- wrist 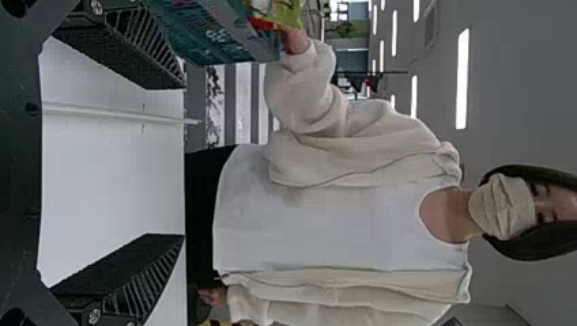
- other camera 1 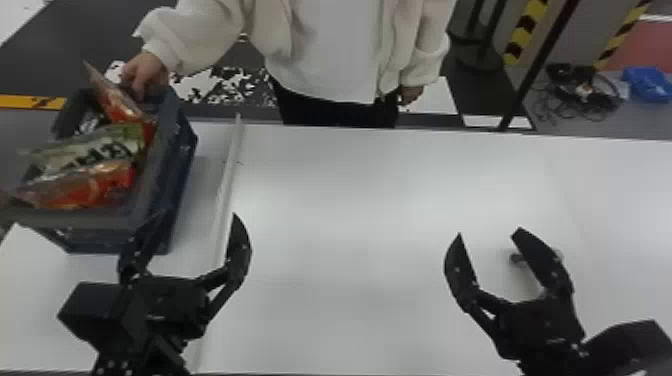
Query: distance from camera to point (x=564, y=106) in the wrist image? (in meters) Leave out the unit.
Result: 2.118
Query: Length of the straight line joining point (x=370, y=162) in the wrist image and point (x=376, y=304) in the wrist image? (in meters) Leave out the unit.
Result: 0.322
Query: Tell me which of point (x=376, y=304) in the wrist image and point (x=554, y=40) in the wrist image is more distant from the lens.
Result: point (x=554, y=40) in the wrist image
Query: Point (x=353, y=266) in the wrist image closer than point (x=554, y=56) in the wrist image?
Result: Yes.
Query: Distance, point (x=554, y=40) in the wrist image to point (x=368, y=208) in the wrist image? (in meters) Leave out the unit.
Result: 2.645
